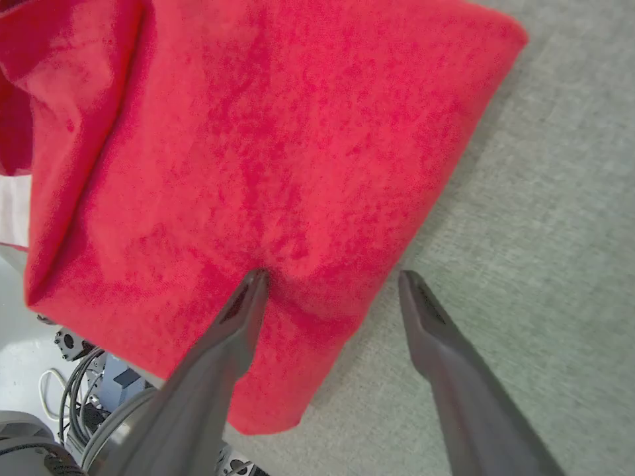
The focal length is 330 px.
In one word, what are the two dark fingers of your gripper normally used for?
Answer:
Grasping
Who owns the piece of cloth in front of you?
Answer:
Can't tell from the photo.
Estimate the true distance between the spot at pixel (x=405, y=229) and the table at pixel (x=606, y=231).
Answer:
2 in
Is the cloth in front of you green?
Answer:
No, it's red.
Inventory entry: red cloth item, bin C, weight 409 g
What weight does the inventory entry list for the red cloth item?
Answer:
The entry lists a weight of 409 g.
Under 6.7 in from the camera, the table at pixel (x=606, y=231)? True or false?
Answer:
true
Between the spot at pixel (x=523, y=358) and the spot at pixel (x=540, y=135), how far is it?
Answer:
3 in
